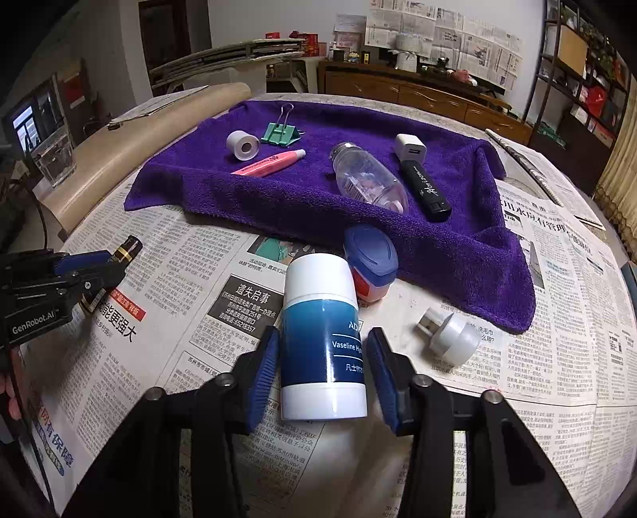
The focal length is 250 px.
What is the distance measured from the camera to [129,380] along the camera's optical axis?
10.4 centimetres

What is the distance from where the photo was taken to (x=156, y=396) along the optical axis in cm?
6.3

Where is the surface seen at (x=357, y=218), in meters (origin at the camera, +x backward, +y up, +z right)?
(-0.137, 0.031, 0.019)

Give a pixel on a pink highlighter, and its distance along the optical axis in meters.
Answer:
(271, 163), 0.209 meters

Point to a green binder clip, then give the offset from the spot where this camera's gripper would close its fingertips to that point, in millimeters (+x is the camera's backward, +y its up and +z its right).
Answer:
[281, 134], offset (-119, 195, -49)

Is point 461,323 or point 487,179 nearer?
point 461,323

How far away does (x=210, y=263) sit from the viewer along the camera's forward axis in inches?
6.17

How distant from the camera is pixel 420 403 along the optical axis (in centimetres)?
6.7

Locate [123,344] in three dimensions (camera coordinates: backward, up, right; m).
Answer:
(-0.118, -0.048, -0.133)

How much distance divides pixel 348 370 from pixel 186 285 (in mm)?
120

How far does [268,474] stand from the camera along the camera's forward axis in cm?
8.4

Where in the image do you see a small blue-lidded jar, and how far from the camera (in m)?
(370, 263), 0.117 m

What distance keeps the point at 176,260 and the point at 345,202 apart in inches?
5.01

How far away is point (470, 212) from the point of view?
18.4 centimetres

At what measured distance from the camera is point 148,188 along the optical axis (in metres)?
0.197

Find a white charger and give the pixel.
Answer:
[410, 146]

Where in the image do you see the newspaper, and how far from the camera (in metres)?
(179,247), 0.166 metres

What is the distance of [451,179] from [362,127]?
5.34 inches

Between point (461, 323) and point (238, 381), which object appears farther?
point (461, 323)

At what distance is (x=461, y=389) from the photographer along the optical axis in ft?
0.352

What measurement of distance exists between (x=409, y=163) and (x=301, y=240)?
0.441ft

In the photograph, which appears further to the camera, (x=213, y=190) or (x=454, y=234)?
(x=213, y=190)

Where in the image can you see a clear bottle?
(368,181)
